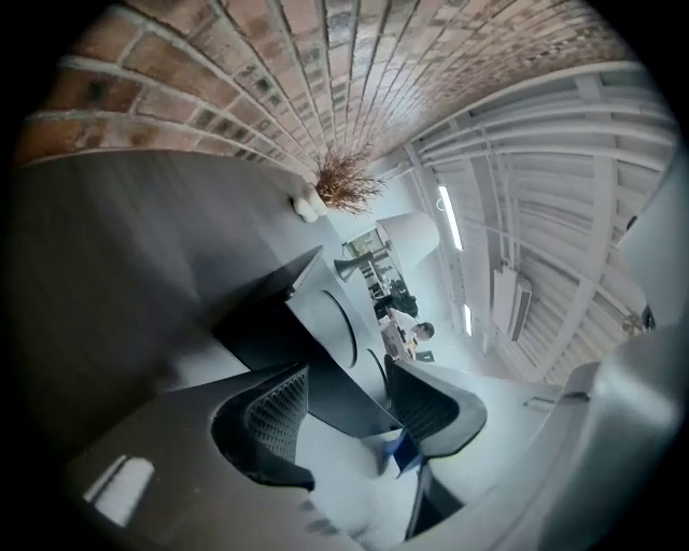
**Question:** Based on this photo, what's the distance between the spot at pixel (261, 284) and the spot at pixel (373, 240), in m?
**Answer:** 4.046 metres

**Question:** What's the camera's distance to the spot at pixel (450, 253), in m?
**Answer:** 3.320 metres

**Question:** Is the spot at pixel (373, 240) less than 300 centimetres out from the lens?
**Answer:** No

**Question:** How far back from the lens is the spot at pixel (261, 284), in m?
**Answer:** 0.192 metres

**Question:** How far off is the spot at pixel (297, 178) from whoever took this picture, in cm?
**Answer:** 67.0 centimetres

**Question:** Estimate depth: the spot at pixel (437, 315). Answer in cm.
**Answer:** 423.5 centimetres

